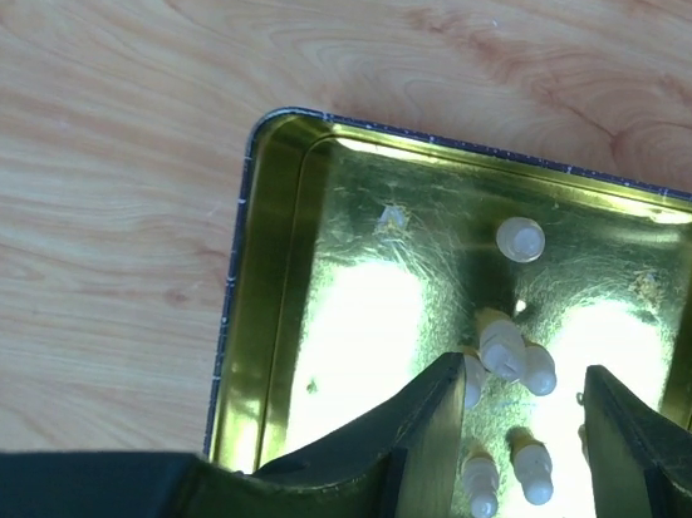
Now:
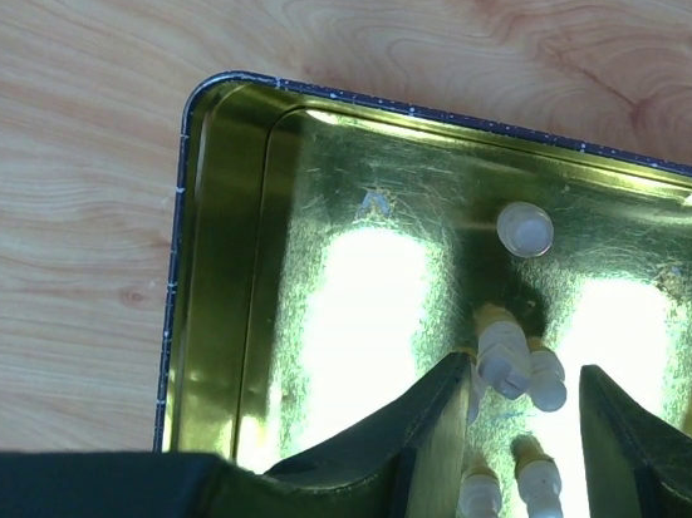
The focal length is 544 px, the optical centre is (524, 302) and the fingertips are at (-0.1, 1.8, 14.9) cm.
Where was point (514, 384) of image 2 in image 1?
[512, 368]
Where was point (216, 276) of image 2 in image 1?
[257, 280]
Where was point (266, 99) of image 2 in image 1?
[309, 129]
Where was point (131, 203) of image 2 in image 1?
[180, 216]
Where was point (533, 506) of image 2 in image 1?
[527, 481]
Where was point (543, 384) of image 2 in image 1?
[537, 372]
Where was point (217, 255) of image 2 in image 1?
[260, 261]
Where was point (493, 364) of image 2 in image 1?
[493, 351]
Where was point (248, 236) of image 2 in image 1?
[282, 245]
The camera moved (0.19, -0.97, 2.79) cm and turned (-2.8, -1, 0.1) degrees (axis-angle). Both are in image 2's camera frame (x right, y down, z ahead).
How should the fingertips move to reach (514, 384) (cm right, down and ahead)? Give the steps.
Same point in image 1: (512, 368)
Lens distortion: small
Without the rotation = (512, 368) rotated by (2.8, 1, -0.1) degrees = (522, 341)
Disparity in y = 341 - 384 = -43 px
Pixels from centre = 341 - 302 = 39 px
Depth = (focal length * move down - pixels from centre * move ahead) / disparity = (544 * (-0.97) - 39 * 2.79) / (-43) = (-527.68 - 108.81) / (-43) = -636.49 / (-43) = 14.8 cm
Right of the camera = (x - centre x) * depth / focal length = (514 - 524) * 14.8 / 544 = -0.3 cm
Down from the camera = (y - centre y) * depth / focal length = (384 - 302) * 14.8 / 544 = 2.2 cm
From the fingertips = (right, down, depth) - fingertips = (-0.3, 2.2, 14.8) - (-0.1, 1.8, 14.9) = (-0.2, 0.4, -0.1) cm
Would closing now pinch that exact spot? yes
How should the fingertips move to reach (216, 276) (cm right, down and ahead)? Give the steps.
Same point in image 1: (257, 280)
Lens distortion: small
Without the rotation = (257, 280) rotated by (2.8, 1, -0.1) degrees = (268, 254)
Disparity in x = 268 - 216 = 52 px
Pixels from centre = 268 - 524 = -256 px
Depth = (focal length * move right - pixels from centre * move ahead) / disparity = (544 * 0.19 - (-256) * 2.79) / 52 = (103.36 - (-714.24)) / 52 = 817.6 / 52 = 15.7 cm
Right of the camera = (x - centre x) * depth / focal length = (216 - 524) * 15.7 / 544 = -8.9 cm
Down from the camera = (y - centre y) * depth / focal length = (276 - 302) * 15.7 / 544 = -0.8 cm
From the fingertips = (right, down, depth) - fingertips = (-8.9, -0.8, 15.7) - (-0.1, 1.8, 14.9) = (-8.8, -2.6, 0.8) cm
Would closing now pinch that exact spot? no
